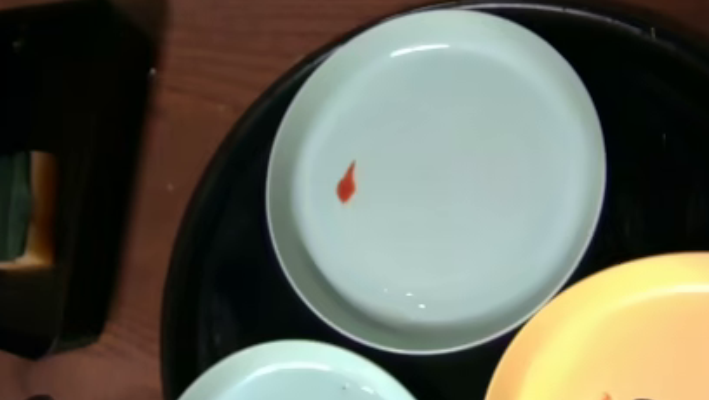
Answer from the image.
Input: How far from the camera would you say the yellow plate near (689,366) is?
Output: roughly 24.4 centimetres
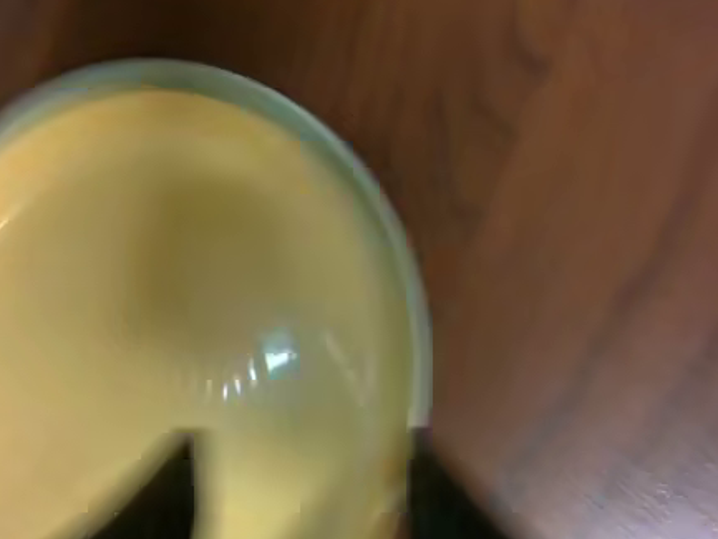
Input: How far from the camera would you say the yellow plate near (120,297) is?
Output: roughly 18.0 centimetres
